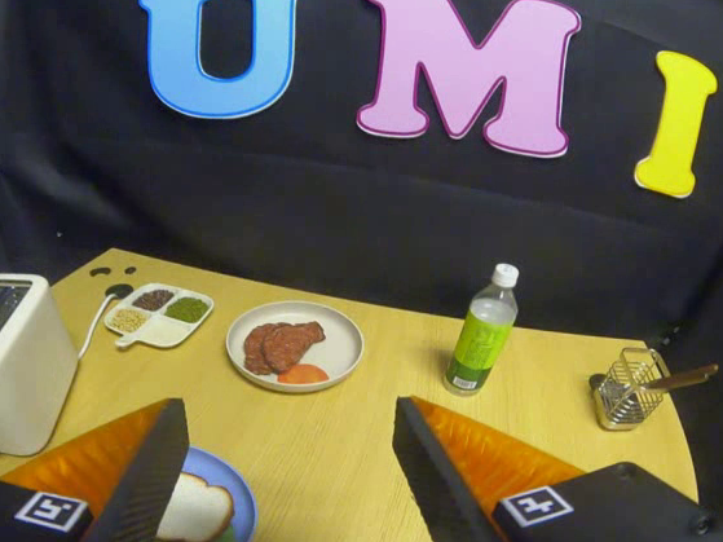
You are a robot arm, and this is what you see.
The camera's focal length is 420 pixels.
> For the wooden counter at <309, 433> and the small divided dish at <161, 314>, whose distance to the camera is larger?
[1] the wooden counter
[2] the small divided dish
[2]
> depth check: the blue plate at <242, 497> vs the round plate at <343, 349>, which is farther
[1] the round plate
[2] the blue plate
[1]
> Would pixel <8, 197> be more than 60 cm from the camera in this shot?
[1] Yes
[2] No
[1]
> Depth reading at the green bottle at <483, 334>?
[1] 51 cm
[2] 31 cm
[1]
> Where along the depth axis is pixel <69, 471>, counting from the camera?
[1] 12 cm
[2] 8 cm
[2]
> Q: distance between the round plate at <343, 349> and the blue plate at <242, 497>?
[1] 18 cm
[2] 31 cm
[2]
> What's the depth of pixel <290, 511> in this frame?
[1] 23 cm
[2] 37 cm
[2]
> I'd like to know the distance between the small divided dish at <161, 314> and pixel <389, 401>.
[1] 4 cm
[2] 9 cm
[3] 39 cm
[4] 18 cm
[3]
